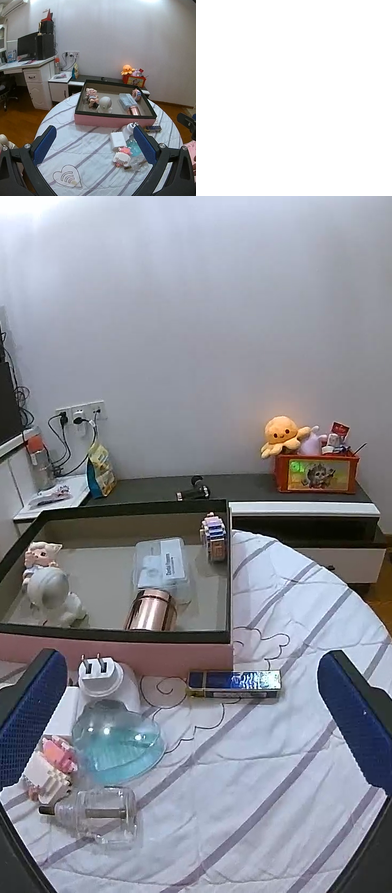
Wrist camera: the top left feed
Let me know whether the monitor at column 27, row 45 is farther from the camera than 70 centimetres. Yes.
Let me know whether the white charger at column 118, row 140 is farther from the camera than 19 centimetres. Yes.
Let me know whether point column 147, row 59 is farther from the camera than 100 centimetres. Yes.
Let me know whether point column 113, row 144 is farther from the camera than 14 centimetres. Yes.
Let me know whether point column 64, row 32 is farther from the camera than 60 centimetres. Yes.
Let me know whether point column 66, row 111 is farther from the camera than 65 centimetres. No.
